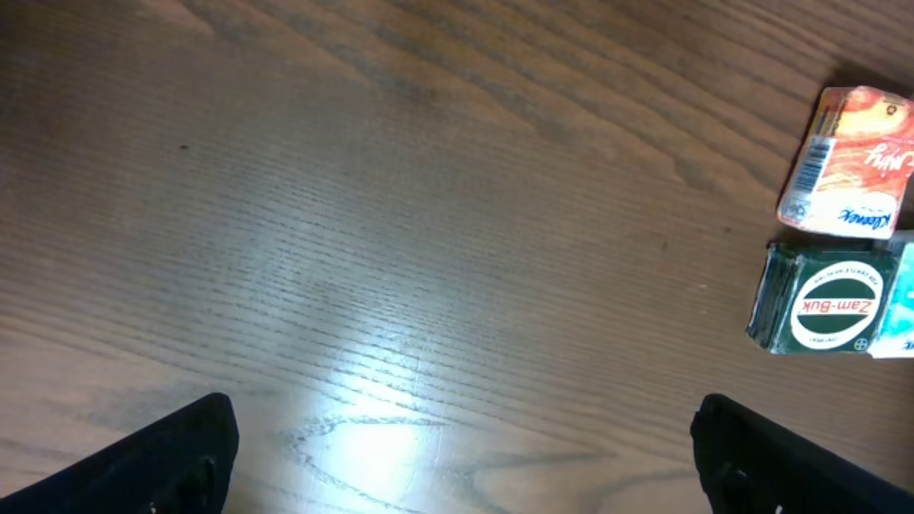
distance from fingertips to the orange pack at (843,197):
10 inches
